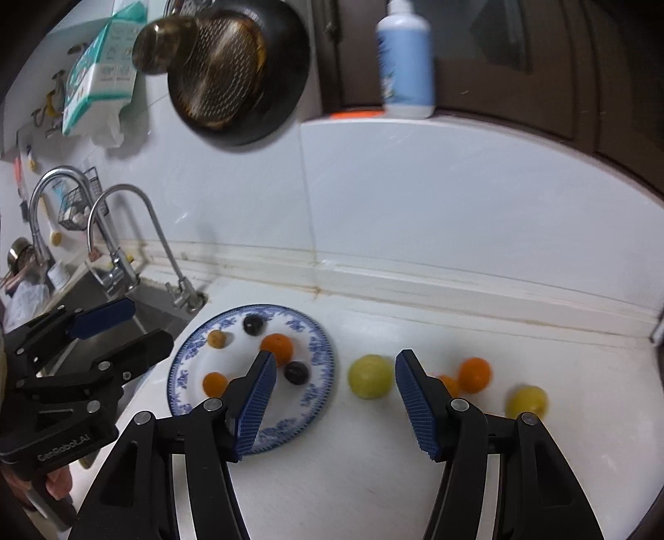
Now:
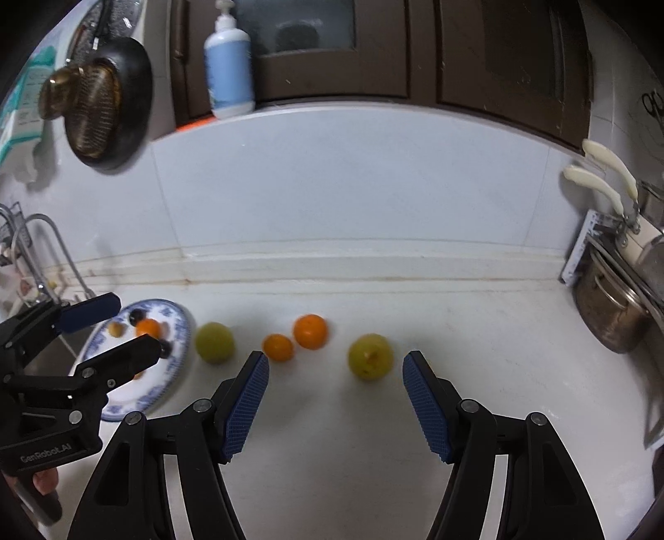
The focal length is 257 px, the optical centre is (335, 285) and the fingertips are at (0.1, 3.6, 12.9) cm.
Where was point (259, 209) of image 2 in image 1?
[428, 229]
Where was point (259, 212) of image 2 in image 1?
[427, 232]
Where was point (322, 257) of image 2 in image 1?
[480, 292]
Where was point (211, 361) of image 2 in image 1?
[365, 397]
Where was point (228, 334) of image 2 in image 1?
[388, 368]
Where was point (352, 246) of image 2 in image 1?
[508, 285]
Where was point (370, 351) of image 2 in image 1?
[536, 405]
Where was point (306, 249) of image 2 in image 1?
[465, 280]
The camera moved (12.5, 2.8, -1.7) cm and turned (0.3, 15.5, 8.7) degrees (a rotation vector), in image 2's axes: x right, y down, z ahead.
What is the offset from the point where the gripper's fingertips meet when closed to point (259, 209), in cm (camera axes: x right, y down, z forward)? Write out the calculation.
Same point in image 1: (428, 229)
Lens distortion: too large to triangulate
Estimated depth ~ 33.2 cm
Right of the camera ~ -10.5 cm
Down from the camera ~ -10.4 cm
Offset = (right, down, depth) - fingertips = (-10.5, -10.4, 33.2) - (0.1, 3.6, 12.9) = (-10.6, -14.0, 20.3) cm
Between the fingers? no
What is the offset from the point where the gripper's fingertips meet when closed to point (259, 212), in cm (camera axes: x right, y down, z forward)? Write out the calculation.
Same point in image 1: (427, 232)
Lens distortion: too large to triangulate
Estimated depth ~ 33.5 cm
Right of the camera ~ -10.6 cm
Down from the camera ~ -10.1 cm
Offset = (right, down, depth) - fingertips = (-10.6, -10.1, 33.5) - (0.1, 3.6, 12.9) = (-10.7, -13.7, 20.6) cm
Between the fingers? no
